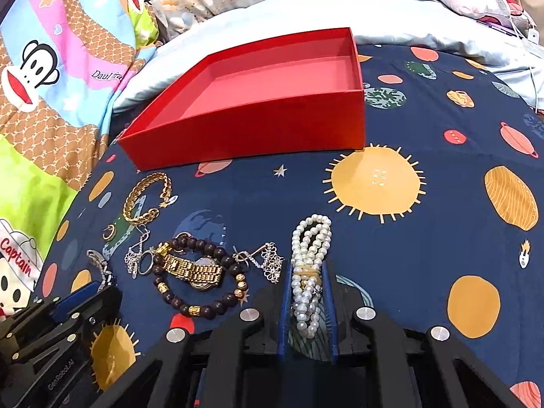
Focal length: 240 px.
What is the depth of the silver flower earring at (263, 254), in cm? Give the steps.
Actual size ≈ 1.8 cm
Edge pixels: (256, 267), (272, 242)
Apparent size = √((272 - 256)² + (267 - 242)²) = 30 px
Distance from the camera = focal length × actual size / apparent size = 240 × 1.8 / 30 = 14.4 cm
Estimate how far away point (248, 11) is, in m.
0.733
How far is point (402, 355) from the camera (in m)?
0.054
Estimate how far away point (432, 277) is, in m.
0.115
